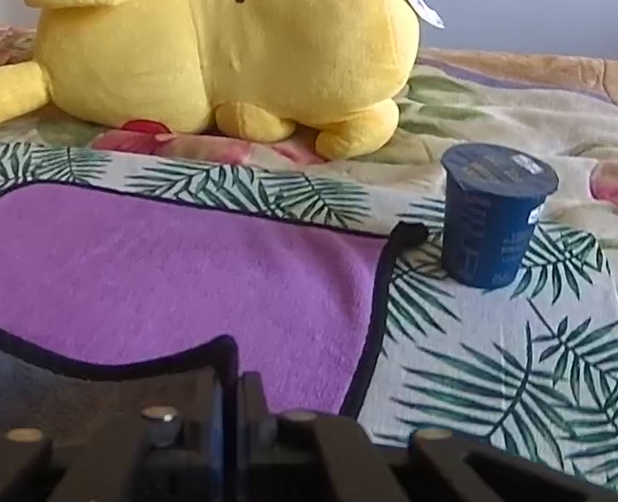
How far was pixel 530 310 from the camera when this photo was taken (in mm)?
330

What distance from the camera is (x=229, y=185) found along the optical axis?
0.432 metres

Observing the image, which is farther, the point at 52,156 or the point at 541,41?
the point at 541,41

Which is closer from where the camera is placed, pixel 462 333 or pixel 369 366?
pixel 369 366

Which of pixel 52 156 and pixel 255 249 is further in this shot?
pixel 52 156

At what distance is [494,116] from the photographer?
0.616m

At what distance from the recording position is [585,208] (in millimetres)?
465

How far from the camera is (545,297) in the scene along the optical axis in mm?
342

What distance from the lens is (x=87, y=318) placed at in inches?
11.71

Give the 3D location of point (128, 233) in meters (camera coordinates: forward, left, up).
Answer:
(0.368, 0.111, 0.010)

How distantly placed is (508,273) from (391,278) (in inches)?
2.67

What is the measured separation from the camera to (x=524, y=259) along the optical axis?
0.373 metres

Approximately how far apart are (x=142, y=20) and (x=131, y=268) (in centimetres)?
27.9

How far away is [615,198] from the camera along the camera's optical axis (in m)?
0.485

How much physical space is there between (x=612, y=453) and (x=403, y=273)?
0.159 m

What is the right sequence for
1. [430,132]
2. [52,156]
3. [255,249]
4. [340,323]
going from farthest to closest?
1. [430,132]
2. [52,156]
3. [255,249]
4. [340,323]

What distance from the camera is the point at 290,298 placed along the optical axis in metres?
0.321

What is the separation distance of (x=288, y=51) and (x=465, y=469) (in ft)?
1.550

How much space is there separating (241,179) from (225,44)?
0.152 metres

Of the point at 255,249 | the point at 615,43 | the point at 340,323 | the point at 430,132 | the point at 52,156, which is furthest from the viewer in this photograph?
the point at 615,43

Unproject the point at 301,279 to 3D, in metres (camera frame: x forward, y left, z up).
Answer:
(0.335, 0.004, -0.016)

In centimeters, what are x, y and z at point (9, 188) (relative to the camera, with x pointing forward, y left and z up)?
(41.7, 22.0, 4.6)

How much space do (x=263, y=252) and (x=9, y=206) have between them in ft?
0.607
